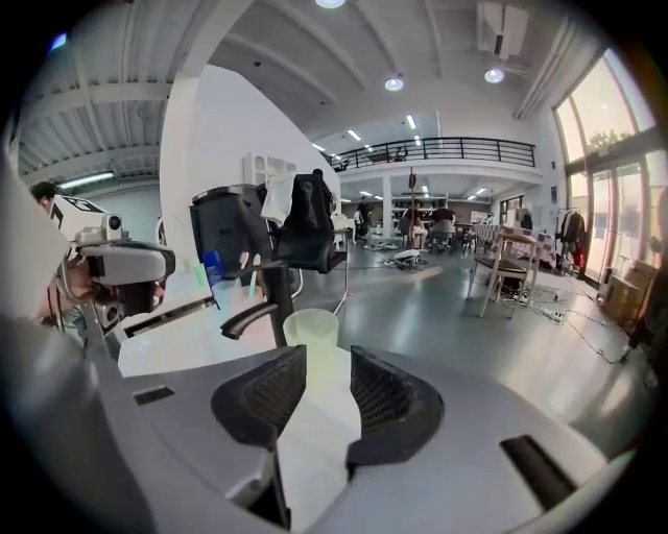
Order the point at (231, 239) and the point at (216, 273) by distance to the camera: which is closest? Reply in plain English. The point at (216, 273).
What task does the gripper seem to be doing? Reaching for a pale green cup
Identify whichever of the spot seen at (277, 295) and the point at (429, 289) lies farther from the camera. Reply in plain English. The point at (429, 289) is more distant.
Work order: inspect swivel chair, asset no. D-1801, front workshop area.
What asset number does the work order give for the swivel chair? The work order gives the asset number as D-1801.
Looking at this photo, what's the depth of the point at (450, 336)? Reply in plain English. The point at (450, 336) sits about 34.0 in away.
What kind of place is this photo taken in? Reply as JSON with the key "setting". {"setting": "large indoor workshop or open office"}
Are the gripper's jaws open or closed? Open
